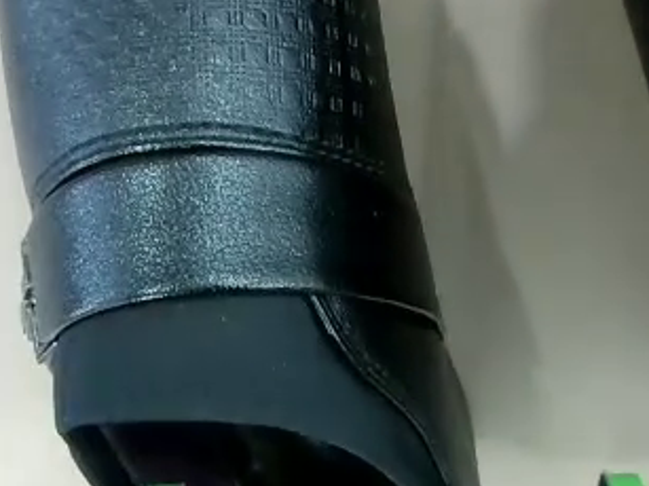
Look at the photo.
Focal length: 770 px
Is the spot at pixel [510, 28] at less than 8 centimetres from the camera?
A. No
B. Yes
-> A
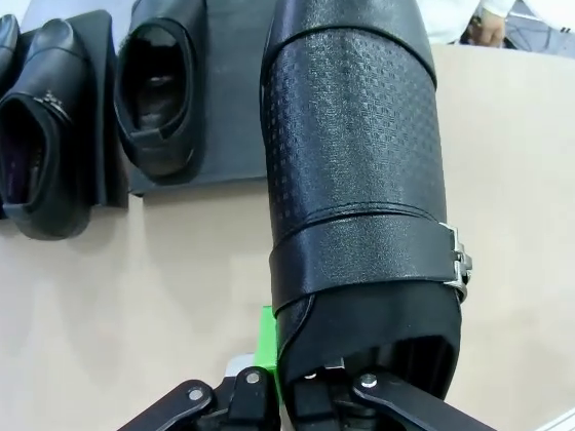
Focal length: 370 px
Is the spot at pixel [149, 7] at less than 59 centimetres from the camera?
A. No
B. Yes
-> B
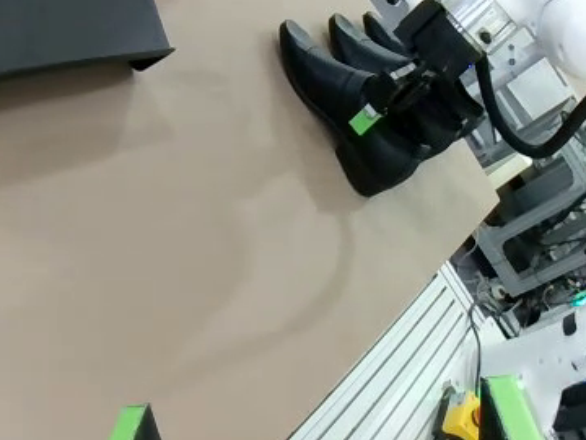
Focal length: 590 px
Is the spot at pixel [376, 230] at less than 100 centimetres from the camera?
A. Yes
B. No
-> A
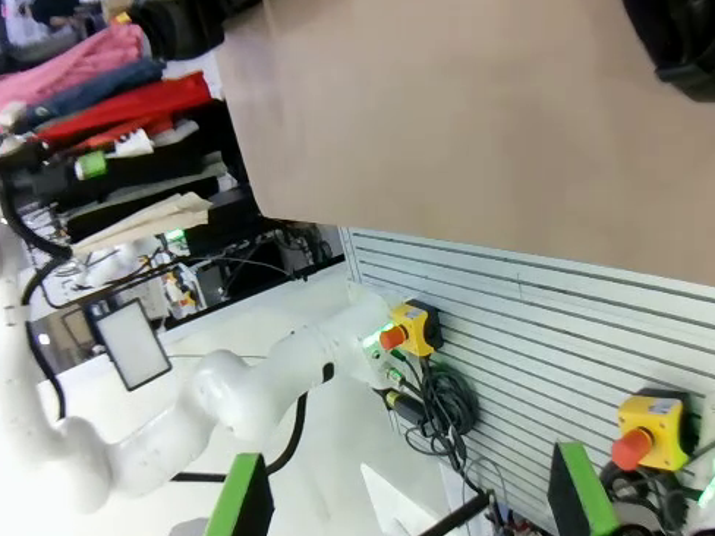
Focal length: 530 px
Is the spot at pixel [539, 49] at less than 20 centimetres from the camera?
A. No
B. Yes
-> A
